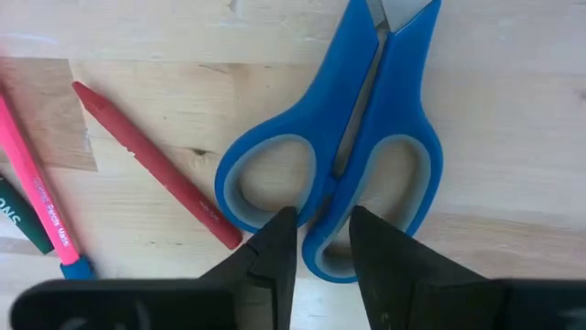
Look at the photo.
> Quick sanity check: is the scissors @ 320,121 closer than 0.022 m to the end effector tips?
no
